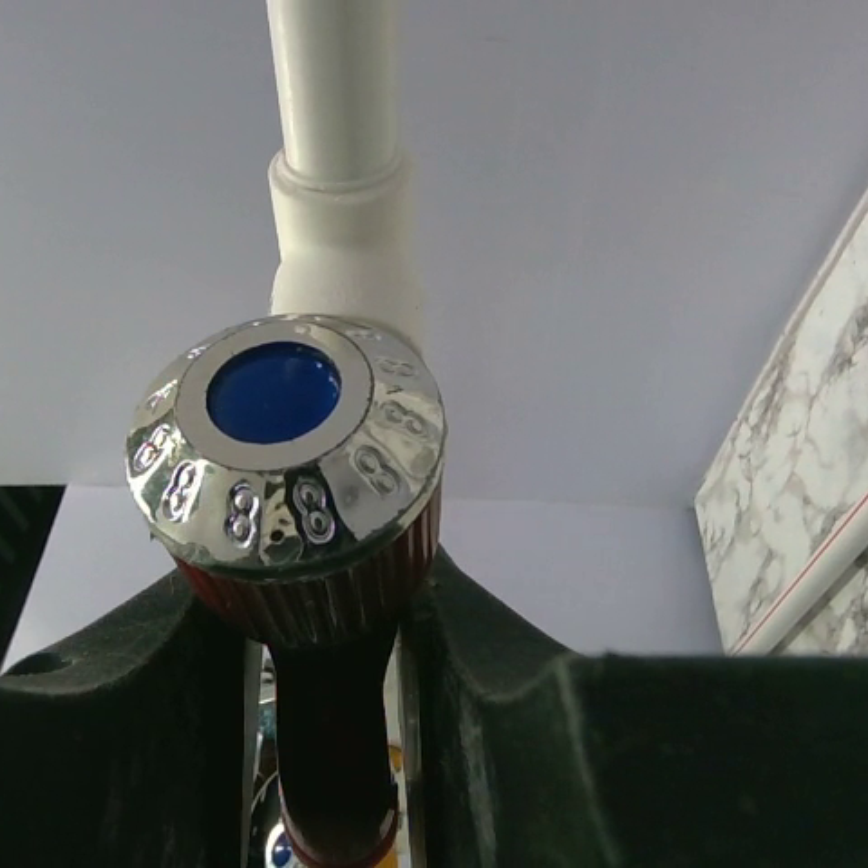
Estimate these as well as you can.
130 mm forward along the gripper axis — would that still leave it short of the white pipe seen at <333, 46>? No.
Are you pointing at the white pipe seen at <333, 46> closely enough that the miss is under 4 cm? No.
